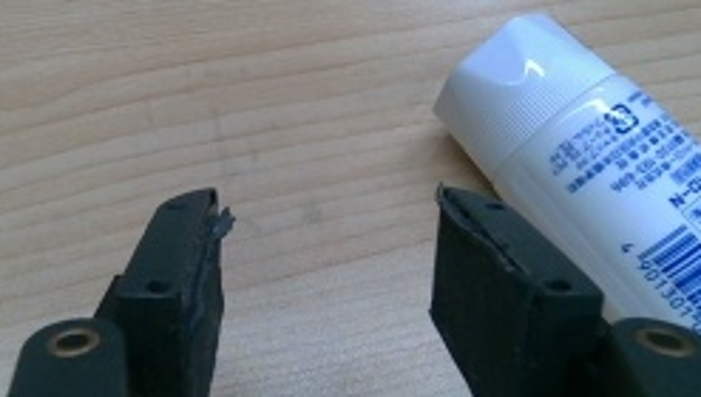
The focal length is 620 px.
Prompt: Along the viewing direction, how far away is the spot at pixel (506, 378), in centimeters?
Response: 8.1 cm

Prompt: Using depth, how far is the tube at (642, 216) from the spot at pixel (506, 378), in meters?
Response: 0.074 m

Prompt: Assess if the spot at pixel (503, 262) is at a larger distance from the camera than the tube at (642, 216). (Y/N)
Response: N

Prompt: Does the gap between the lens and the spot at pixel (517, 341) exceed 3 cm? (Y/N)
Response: Y

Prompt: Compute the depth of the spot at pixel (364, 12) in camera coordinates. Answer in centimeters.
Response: 20.8 cm

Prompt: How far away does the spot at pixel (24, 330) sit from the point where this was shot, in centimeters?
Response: 14.0 cm

